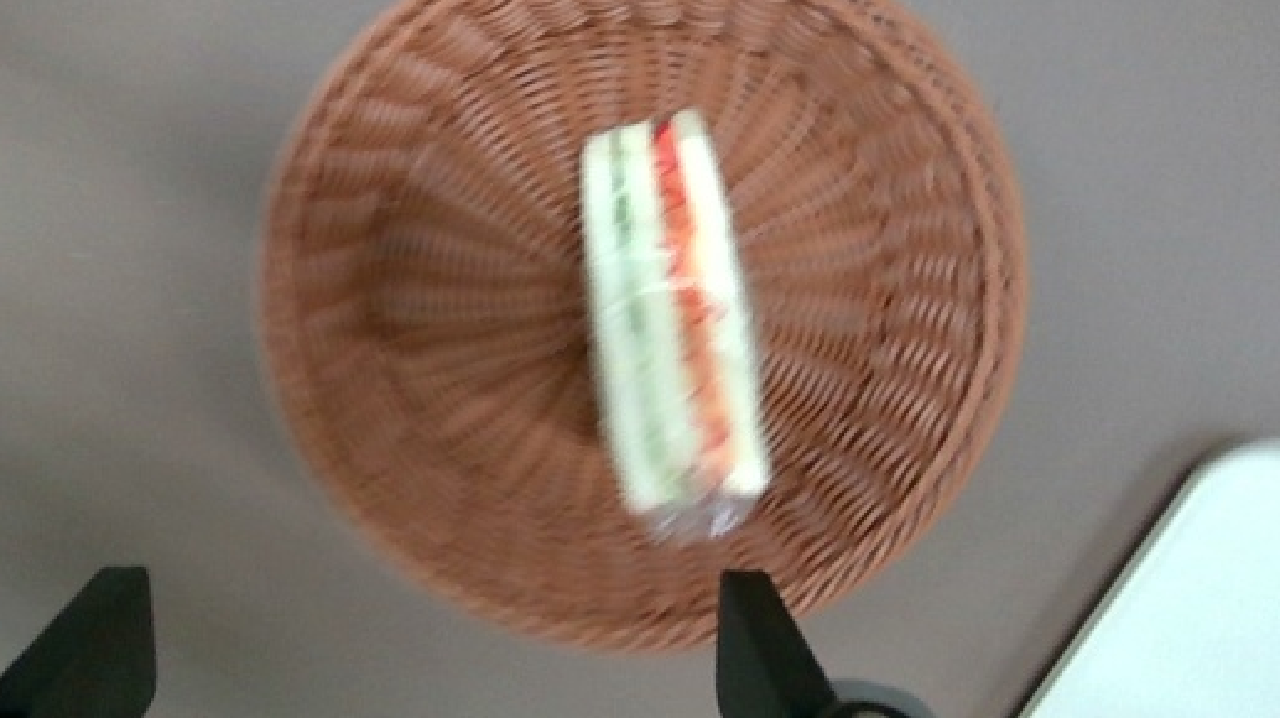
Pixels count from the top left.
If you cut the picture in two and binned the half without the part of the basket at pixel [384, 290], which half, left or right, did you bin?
right
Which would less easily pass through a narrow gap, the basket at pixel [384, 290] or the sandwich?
the basket
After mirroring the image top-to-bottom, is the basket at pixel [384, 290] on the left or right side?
left
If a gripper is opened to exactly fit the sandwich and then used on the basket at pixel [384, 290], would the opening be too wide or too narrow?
too narrow
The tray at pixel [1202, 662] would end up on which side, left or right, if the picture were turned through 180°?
left
